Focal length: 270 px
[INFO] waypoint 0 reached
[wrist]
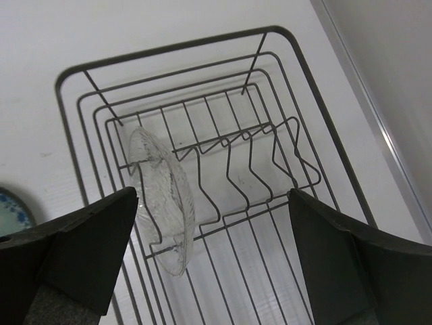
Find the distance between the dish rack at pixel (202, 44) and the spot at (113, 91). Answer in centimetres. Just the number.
15.4
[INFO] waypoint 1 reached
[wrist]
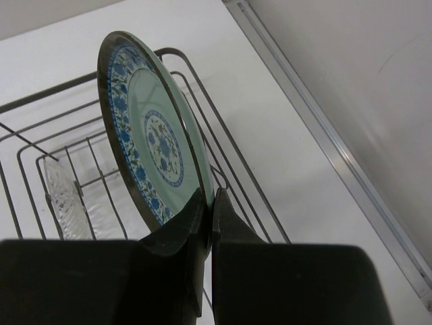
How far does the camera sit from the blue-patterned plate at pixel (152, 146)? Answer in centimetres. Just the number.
20.1
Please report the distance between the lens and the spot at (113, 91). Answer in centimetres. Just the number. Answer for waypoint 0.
35.5
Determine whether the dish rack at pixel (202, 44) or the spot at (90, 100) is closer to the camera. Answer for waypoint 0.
dish rack at pixel (202, 44)
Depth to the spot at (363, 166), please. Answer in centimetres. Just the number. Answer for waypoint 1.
43.0
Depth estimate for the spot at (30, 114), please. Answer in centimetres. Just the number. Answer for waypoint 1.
39.1
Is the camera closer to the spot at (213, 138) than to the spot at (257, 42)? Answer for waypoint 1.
Yep.
